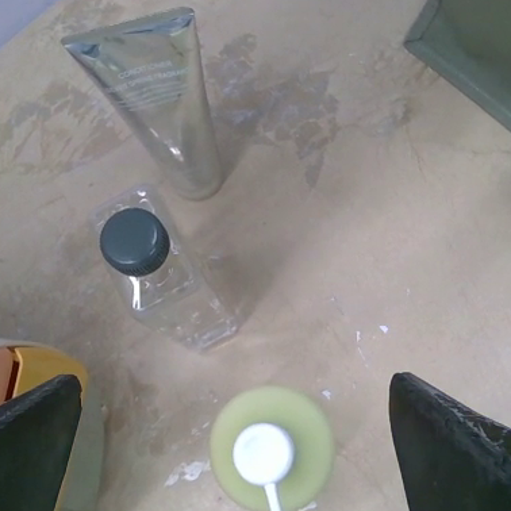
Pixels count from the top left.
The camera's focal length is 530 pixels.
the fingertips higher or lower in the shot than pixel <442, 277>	lower
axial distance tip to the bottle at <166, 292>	11.8 centimetres
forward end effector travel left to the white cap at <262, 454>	3.6 centimetres
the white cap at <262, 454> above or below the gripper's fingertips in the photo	below
